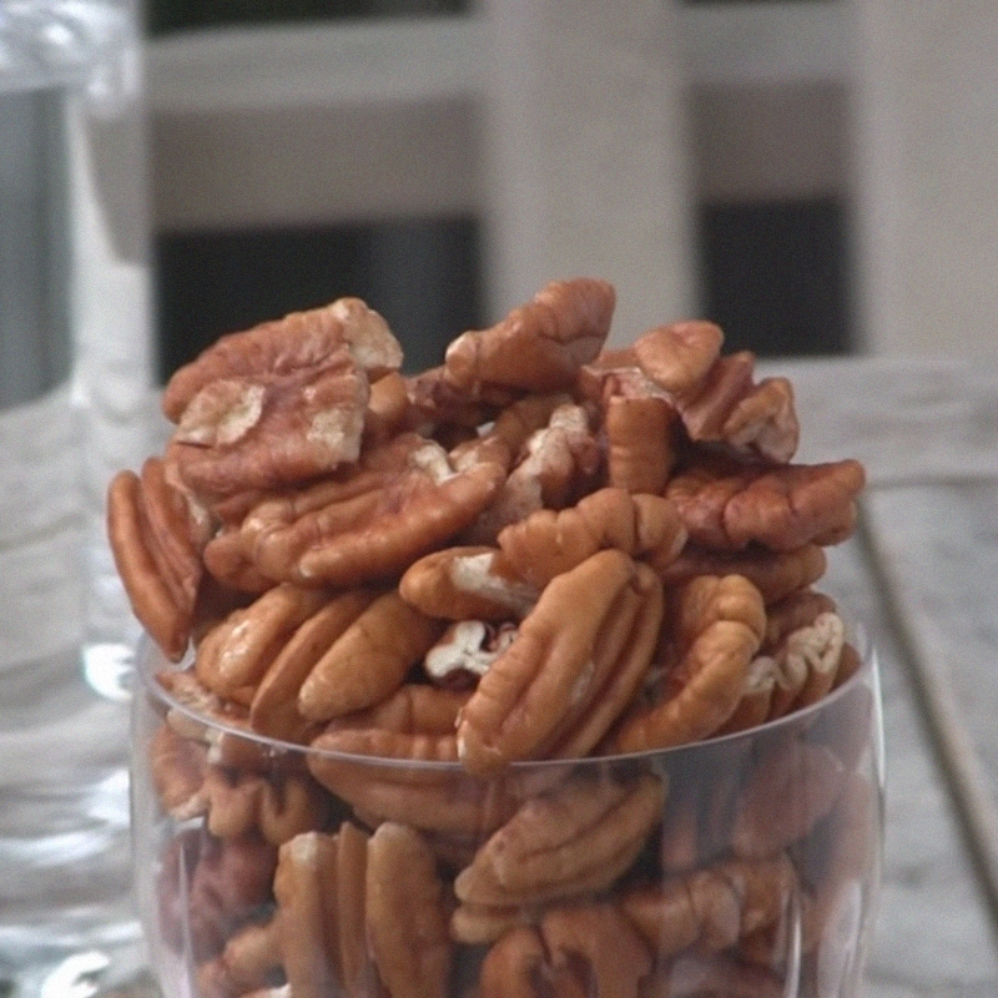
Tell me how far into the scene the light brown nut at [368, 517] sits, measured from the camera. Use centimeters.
36.6 centimeters
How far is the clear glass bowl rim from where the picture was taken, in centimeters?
35.2 centimeters
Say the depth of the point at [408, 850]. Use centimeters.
35.2 centimeters
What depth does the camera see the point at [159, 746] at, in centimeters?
38.0 centimeters
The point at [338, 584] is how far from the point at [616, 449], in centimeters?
3.2 centimeters
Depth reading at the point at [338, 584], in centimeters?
36.6 centimeters
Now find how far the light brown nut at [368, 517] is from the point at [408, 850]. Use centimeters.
3.5 centimeters
